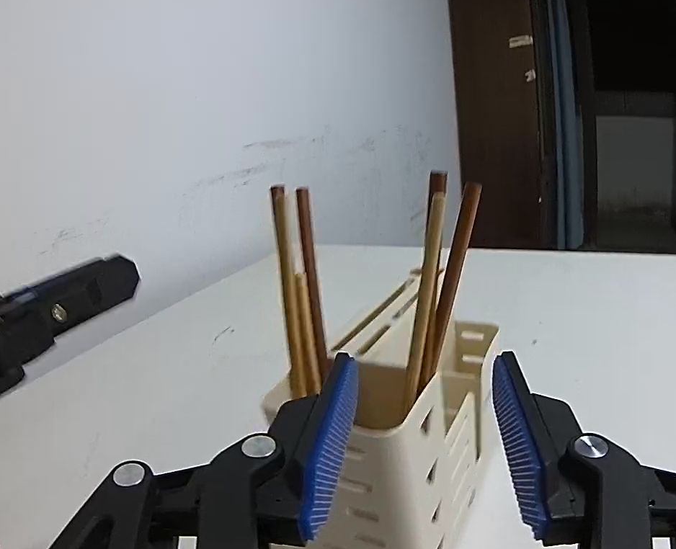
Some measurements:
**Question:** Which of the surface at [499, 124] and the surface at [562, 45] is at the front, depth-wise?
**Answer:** the surface at [499, 124]

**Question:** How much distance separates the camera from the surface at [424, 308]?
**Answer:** approximately 18cm

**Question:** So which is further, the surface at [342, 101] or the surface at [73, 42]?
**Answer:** the surface at [342, 101]

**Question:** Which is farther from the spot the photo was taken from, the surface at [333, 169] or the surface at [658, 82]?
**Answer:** the surface at [658, 82]

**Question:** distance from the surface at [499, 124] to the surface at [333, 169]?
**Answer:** approximately 110cm

